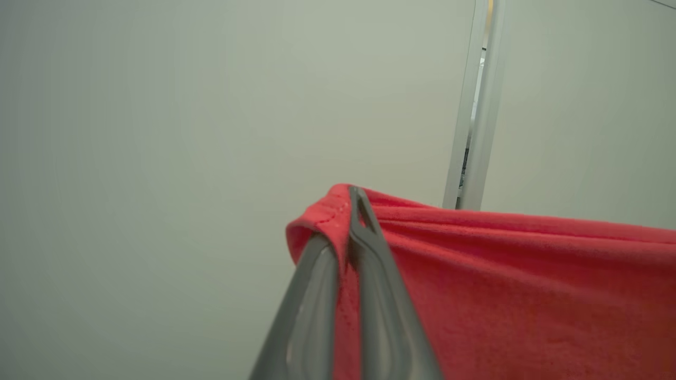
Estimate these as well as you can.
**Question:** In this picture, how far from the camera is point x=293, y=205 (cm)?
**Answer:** 49.4 cm.

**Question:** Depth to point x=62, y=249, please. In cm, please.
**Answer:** 44.0 cm.

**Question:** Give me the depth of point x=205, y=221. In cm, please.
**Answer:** 47.0 cm.

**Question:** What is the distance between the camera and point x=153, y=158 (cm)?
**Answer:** 45.5 cm.

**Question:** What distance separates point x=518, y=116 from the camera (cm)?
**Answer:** 53.4 cm.

